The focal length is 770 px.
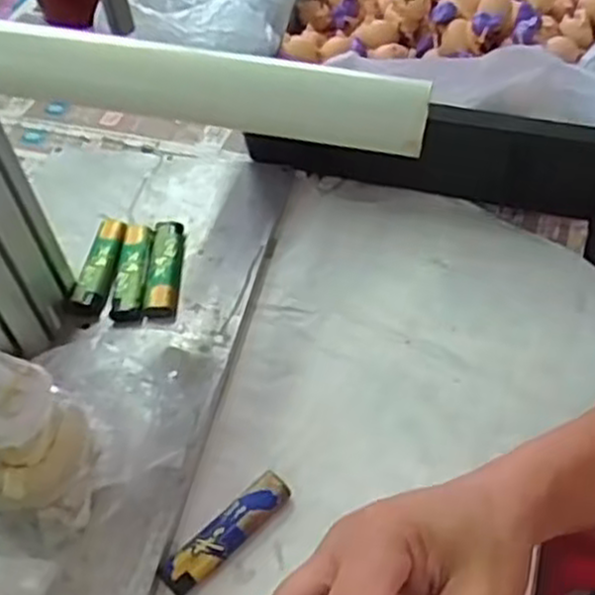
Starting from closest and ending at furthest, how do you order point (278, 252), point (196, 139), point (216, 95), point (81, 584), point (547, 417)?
point (216, 95)
point (81, 584)
point (547, 417)
point (278, 252)
point (196, 139)

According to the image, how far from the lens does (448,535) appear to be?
29.0cm

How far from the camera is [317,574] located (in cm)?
28.6

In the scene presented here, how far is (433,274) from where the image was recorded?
53.3 cm

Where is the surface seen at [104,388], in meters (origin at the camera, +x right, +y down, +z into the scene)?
(-0.117, 0.055, 0.480)

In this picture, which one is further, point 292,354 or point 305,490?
point 292,354

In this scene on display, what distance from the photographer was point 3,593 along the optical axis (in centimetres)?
41.6

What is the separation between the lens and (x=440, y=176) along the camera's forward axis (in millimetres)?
561

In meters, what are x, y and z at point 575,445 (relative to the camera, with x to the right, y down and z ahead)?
(0.130, 0.069, 0.356)

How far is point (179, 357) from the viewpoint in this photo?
19.60 inches

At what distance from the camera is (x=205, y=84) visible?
0.21 meters

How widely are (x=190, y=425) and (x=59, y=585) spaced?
0.353 ft

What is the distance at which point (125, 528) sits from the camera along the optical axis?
0.43 m

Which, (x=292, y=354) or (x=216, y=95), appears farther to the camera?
(x=292, y=354)

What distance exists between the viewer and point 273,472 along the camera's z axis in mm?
441

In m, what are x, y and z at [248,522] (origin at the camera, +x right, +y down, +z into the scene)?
(-0.026, 0.122, 0.426)

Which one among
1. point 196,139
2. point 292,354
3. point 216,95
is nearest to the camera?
point 216,95

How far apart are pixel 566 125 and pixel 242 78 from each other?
1.107 feet

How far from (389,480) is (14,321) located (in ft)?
0.81

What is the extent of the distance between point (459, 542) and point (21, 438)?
0.684 feet

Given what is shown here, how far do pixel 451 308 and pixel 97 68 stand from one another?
346 mm

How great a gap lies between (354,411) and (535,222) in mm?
203

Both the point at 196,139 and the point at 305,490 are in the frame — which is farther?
the point at 196,139
